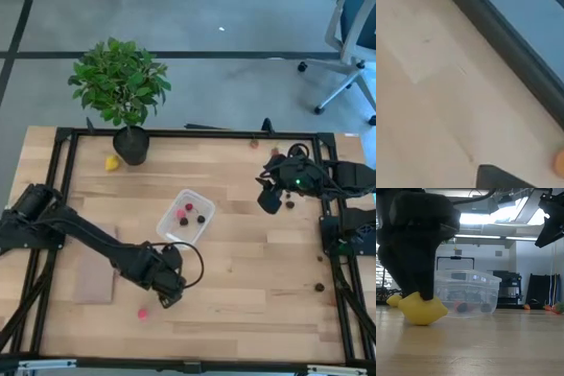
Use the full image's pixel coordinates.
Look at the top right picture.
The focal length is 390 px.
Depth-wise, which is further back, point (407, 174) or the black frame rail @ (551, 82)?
the black frame rail @ (551, 82)

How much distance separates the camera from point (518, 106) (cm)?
38.9 cm

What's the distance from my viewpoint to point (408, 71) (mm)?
362 mm

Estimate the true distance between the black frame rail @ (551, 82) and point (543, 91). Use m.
0.010 m

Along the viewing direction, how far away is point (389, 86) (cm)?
34.6 cm

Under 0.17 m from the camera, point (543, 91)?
no

